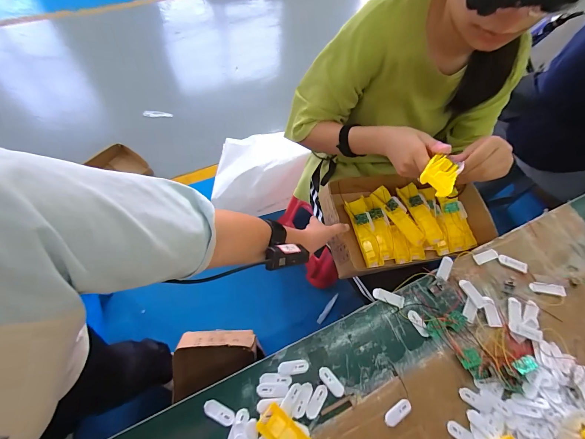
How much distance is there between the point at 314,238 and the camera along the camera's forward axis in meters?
0.539

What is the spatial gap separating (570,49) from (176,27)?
2.033 m

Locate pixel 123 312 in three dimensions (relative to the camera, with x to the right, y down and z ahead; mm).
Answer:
(-666, 366, 1148)

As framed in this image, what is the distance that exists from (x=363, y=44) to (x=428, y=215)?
1.365ft

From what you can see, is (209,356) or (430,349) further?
(209,356)

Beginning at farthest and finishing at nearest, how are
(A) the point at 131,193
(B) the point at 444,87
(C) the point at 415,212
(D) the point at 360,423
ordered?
1. (C) the point at 415,212
2. (B) the point at 444,87
3. (D) the point at 360,423
4. (A) the point at 131,193

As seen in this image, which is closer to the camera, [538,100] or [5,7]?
[538,100]

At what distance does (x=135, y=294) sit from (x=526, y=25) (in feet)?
4.496

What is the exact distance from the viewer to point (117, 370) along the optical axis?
0.688 meters

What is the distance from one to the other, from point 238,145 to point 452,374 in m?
1.222

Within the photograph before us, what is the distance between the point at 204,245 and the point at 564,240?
2.544 ft

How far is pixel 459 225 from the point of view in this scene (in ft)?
2.426

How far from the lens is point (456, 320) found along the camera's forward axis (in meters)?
0.534

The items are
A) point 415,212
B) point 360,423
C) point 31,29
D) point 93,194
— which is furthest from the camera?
point 31,29

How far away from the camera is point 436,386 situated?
0.490 meters

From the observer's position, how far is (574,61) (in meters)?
0.836

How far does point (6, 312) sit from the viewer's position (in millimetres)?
168

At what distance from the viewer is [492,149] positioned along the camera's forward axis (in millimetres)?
433

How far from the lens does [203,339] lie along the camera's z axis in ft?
2.581

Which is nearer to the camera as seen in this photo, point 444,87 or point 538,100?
point 444,87

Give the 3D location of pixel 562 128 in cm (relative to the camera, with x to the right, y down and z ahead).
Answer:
(84.0, -28.2, 90.8)

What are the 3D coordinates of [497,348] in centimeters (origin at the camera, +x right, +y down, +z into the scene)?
(36.1, 22.7, 51.4)

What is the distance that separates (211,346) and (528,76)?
4.479 ft
